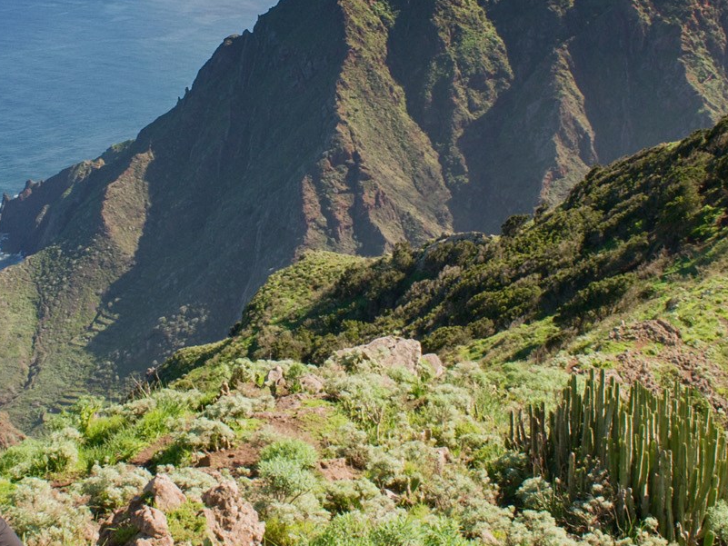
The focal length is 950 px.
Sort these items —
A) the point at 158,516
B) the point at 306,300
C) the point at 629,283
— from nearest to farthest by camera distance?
1. the point at 158,516
2. the point at 629,283
3. the point at 306,300

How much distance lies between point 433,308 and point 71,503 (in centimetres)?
3055

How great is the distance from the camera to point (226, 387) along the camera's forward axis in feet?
57.9

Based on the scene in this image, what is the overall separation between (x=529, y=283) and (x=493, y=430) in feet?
64.9

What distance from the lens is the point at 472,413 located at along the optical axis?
57.4 feet

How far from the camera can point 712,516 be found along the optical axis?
42.8ft

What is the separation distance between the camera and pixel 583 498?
13782 millimetres

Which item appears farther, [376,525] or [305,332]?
[305,332]

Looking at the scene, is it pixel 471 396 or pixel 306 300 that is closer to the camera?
pixel 471 396

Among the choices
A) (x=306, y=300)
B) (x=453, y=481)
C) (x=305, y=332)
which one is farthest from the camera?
(x=306, y=300)

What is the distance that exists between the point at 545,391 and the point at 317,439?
6167 millimetres

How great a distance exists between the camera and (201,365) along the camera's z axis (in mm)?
46472

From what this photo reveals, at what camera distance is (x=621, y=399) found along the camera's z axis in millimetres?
14468

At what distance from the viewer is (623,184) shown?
140 feet

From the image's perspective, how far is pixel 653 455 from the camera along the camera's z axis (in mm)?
13319

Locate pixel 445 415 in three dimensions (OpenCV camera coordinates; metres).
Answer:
(1.37, 2.47, 16.76)

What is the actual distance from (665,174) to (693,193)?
4.37 m

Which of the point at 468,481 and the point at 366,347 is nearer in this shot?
the point at 468,481

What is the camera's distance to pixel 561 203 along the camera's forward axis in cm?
4800

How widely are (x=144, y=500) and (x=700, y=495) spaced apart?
24.0ft

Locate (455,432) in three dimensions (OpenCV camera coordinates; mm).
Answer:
(1491, 2674, 16177)

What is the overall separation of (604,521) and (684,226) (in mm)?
21731

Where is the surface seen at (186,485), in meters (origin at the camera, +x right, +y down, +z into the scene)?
(-2.32, 2.77, 12.17)
